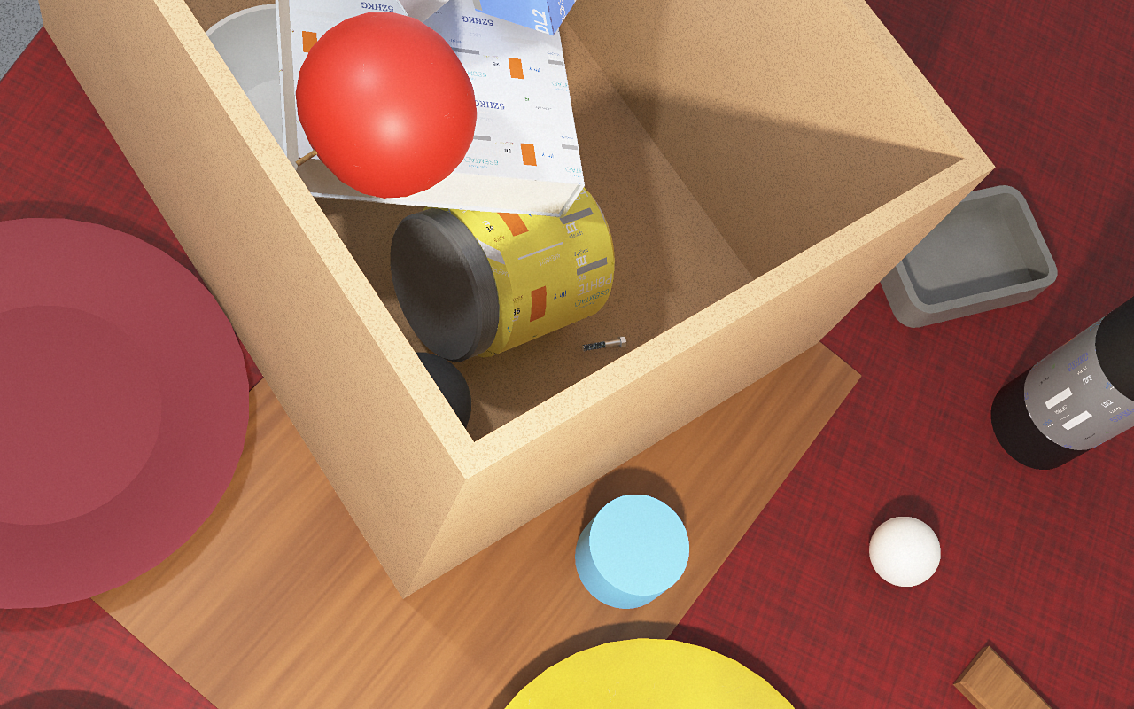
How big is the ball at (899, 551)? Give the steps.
Real size ≈ 3.9 cm
Edges: (869, 551), (940, 551)
Size in the image = 940 − 869 = 71 px
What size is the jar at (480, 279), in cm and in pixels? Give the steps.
Real size ≈ 12.1 cm
Edges: (395, 290), (614, 262)
Size in the image = √((614 − 395)² + (290 − 262)²) = 221 px
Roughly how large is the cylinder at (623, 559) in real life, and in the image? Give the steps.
Real size ≈ 6.3 cm
Edges: (590, 593), (672, 511)
Size in the image = √((672 − 590)² + (593 − 511)²) = 116 px
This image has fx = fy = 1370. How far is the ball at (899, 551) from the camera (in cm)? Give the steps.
Distance from the camera = focal length × real size ÷ size in the image = 1370 × 3.9 ÷ 71 = 75.3 cm
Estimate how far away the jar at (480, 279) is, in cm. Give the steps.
Distance from the camera = focal length × real size ÷ size in the image = 1370 × 12.1 ÷ 221 = 75.0 cm
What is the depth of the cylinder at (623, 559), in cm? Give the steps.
Distance from the camera = focal length × real size ÷ size in the image = 1370 × 6.3 ÷ 116 = 74.4 cm
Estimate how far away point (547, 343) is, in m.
0.802
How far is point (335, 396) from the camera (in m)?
0.644
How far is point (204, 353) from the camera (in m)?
0.743
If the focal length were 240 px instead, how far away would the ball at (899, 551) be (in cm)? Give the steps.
Distance from the camera = focal length × real size ÷ size in the image = 240 × 3.9 ÷ 71 = 13.2 cm
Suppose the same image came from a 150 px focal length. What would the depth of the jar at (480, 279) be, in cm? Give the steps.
Distance from the camera = focal length × real size ÷ size in the image = 150 × 12.1 ÷ 221 = 8.2 cm
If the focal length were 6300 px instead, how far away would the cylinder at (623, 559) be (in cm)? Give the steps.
Distance from the camera = focal length × real size ÷ size in the image = 6300 × 6.3 ÷ 116 = 342.2 cm
